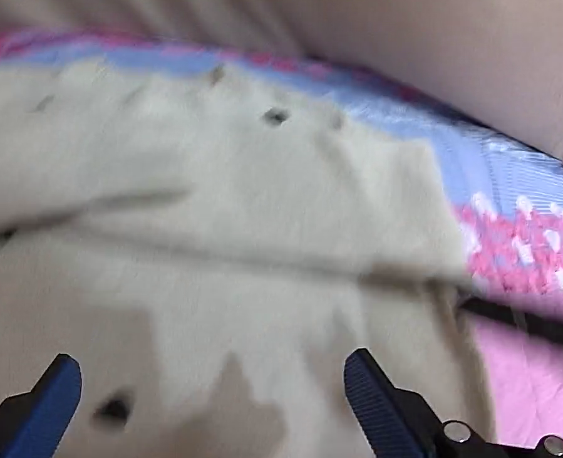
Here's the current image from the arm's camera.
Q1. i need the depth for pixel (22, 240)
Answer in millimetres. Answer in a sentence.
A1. Looking through the camera, pixel (22, 240) is about 219 mm away.

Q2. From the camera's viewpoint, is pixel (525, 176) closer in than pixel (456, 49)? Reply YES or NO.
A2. NO

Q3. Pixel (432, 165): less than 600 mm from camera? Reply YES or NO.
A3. YES

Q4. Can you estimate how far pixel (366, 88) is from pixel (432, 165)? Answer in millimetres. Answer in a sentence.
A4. distance from pixel (432, 165) to pixel (366, 88) is roughly 159 mm

